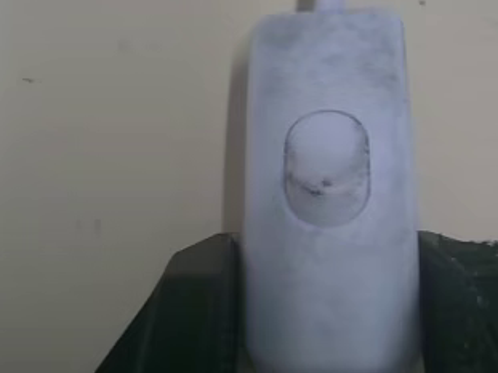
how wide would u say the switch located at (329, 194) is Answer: 0.012 metres.
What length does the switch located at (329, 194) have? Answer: 0.017 metres.
